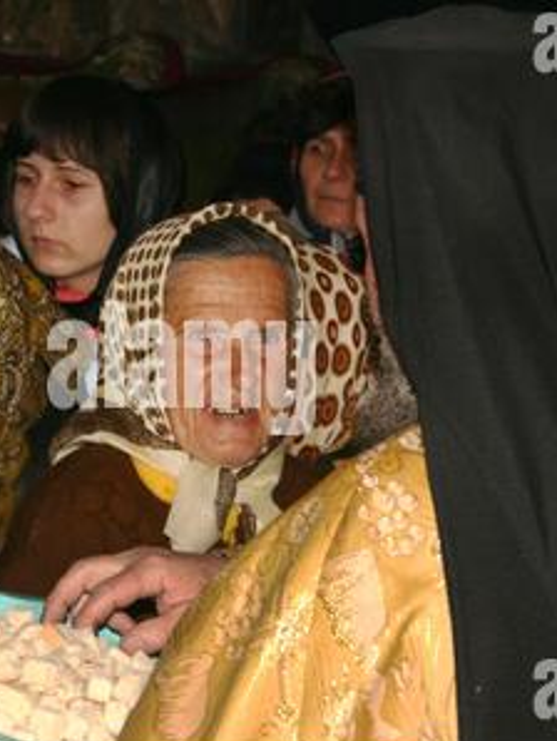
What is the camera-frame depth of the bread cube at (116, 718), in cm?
228.1
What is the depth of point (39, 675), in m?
2.289
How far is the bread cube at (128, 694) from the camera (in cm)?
233.8
